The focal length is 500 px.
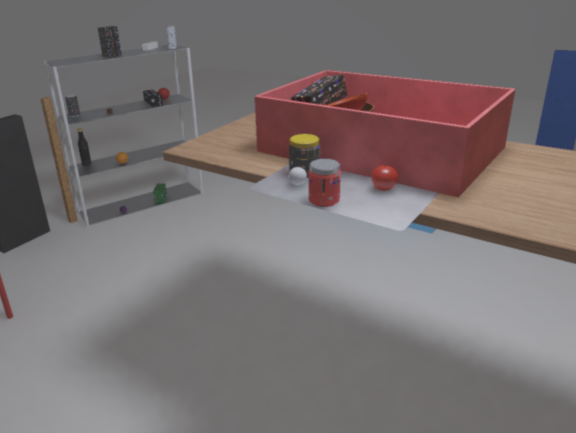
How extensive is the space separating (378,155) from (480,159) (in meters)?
0.25

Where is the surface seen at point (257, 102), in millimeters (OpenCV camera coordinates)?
(-90, -332, 1448)

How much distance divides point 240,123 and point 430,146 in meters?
0.79

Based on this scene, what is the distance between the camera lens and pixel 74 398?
1.82 m

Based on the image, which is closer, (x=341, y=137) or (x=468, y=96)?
(x=341, y=137)

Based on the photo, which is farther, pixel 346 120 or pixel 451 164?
pixel 346 120

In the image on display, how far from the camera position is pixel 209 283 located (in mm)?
2456

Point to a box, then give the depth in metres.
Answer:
(322,91), 1.514 metres

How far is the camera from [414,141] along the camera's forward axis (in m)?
1.22

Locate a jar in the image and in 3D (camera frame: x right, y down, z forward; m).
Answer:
(303, 151), at (0.040, -0.168, 1.293)

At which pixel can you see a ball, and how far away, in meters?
(297, 176), 1.266 meters

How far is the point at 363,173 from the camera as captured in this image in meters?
1.34

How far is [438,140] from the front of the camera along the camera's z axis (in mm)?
1189

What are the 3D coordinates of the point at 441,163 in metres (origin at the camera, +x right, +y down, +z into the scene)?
(0.358, -0.125, 1.207)

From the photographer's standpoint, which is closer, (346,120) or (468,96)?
(346,120)

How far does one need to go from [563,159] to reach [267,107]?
0.81 meters

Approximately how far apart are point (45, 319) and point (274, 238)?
1.24m

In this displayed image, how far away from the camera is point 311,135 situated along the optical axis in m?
1.34

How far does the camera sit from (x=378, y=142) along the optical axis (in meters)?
1.28

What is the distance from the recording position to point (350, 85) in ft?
5.56
